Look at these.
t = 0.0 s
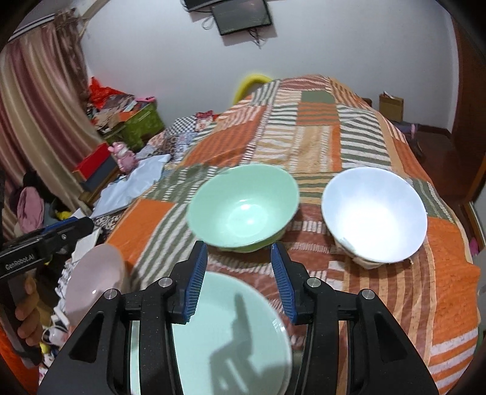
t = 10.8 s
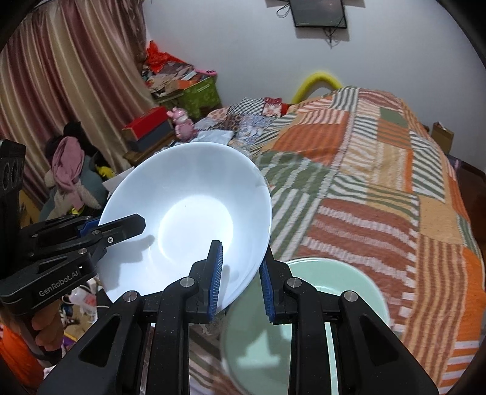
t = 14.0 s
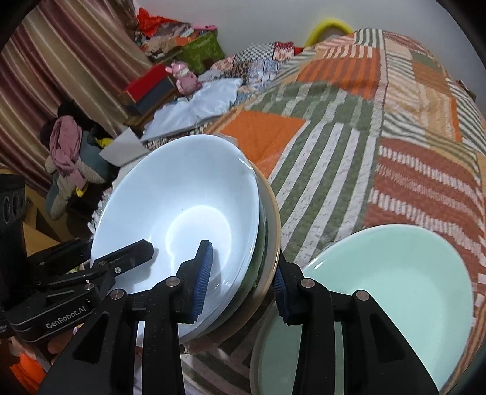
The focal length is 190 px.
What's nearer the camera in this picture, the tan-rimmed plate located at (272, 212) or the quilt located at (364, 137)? the tan-rimmed plate
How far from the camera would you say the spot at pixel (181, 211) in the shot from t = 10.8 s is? 6.8 in
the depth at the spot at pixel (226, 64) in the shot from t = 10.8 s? 55.2 in
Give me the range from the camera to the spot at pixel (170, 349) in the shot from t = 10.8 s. 1.7 in
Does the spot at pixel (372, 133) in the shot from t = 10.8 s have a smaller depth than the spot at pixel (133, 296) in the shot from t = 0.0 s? no
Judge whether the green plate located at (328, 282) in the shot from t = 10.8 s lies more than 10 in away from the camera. no
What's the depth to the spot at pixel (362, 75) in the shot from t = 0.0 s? 39.1 in
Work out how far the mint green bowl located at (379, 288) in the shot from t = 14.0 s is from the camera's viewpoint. 3.9 in
